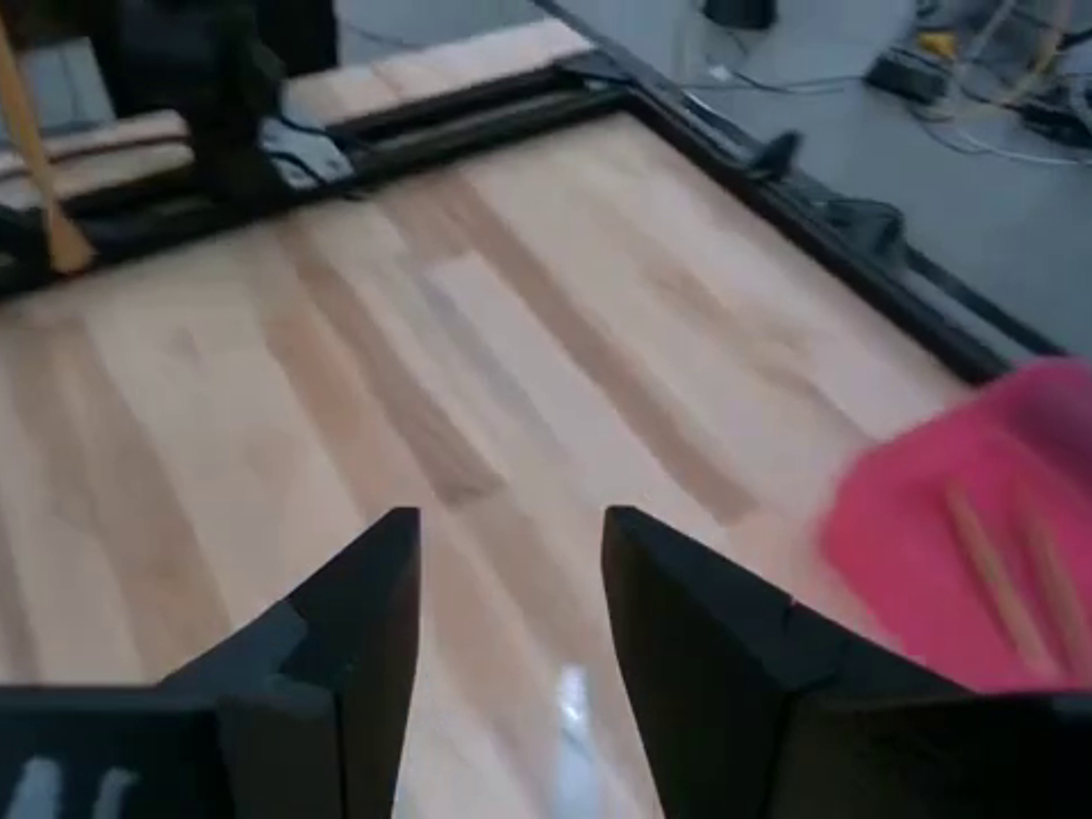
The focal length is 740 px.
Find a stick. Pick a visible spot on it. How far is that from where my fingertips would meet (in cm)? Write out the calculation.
Where the fingertips would meet: at (515, 538), depth ≈ 10.9 cm
Stick: at (1013, 613), depth ≈ 39.5 cm
Forward = object depth - fingertip depth = 39.5 - 10.9 = 28.6 cm
Right of the fingertips ≈ 29.8 cm
Down from the fingertips ≈ 9.0 cm
Total distance = sqrt(forward^2 + right^2 + down^2) = sqrt(28.6^2 + 29.8^2 + 9.0^2) = 42.3 cm
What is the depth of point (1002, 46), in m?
2.473
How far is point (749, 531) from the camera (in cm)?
42.4
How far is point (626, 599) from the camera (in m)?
0.094
